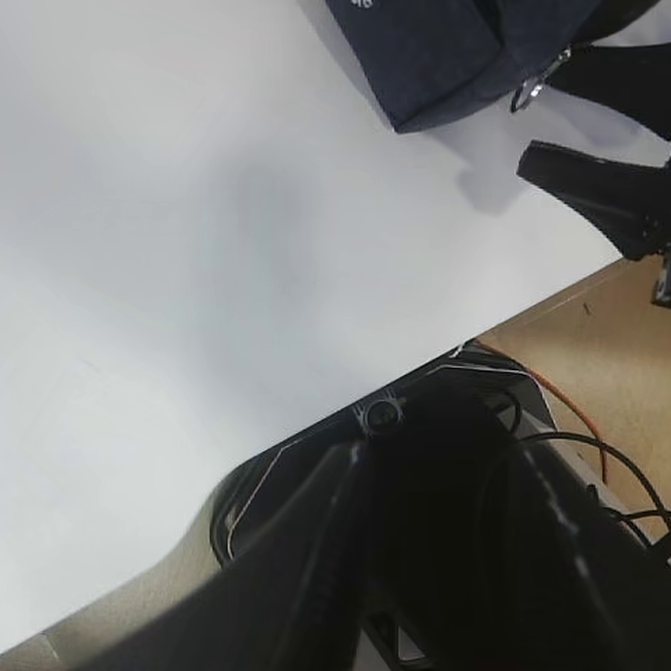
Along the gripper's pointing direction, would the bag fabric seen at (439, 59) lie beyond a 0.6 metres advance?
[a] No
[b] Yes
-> [a]
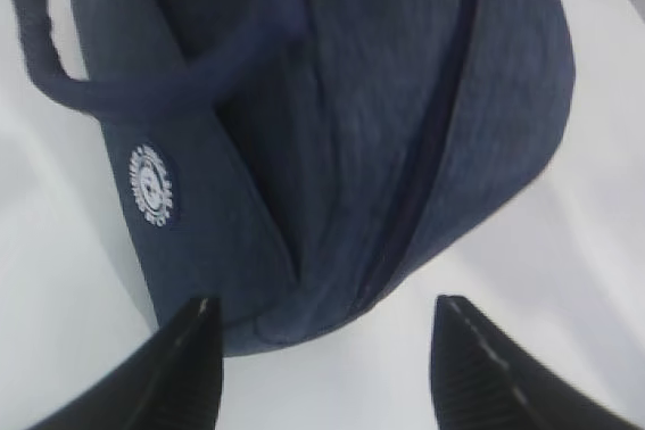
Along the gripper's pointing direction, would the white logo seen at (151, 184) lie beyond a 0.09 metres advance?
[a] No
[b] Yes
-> [b]
